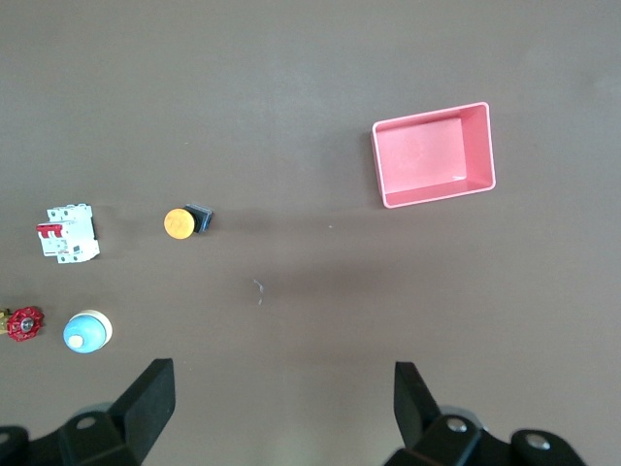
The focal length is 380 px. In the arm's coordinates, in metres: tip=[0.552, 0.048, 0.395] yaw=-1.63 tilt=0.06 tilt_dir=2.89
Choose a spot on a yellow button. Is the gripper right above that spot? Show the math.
Yellow button: pixel (179, 220)
Going straight down, the gripper lands at: (306, 227)
Error right in the image ≈ -0.157 m
Error up in the image ≈ 0.023 m
Image right, in the arm's axes = (cos(yaw), sin(yaw)) = (cos(-1.63), sin(-1.63)) = (-0.059, -0.998)
Image up, in the arm's axes = (-sin(yaw), cos(yaw)) = (0.998, -0.059)
Move = error right * image right + error up * image up = -0.157 * (-0.059, -0.998) + 0.023 * (0.998, -0.059) = (0.032, 0.155) m
Goal = tip + move = (0.552, 0.048) + (0.032, 0.155) = (0.584, 0.203) m
Length of the move = sqrt(0.032^2 + 0.155^2) = 0.158 m
Lined up (within 0.02 m)? 0.158 >= 0.02, so no
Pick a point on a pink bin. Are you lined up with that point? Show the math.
Pink bin: pixel (434, 155)
Going straight down, the gripper lands at: (306, 227)
Error right in the image ≈ 0.184 m
Error up in the image ≈ 0.101 m
Image right, in the arm's axes = (cos(yaw), sin(yaw)) = (cos(-1.63), sin(-1.63)) = (-0.059, -0.998)
Image up, in the arm's axes = (-sin(yaw), cos(yaw)) = (0.998, -0.059)
Move = error right * image right + error up * image up = 0.184 * (-0.059, -0.998) + 0.101 * (0.998, -0.059) = (0.090, -0.190) m
Goal = tip + move = (0.552, 0.048) + (0.090, -0.190) = (0.642, -0.142) m
Length of the move = sqrt(0.090^2 + (-0.190)^2) = 0.210 m
Lined up (within 0.02 m)? 0.210 >= 0.02, so no
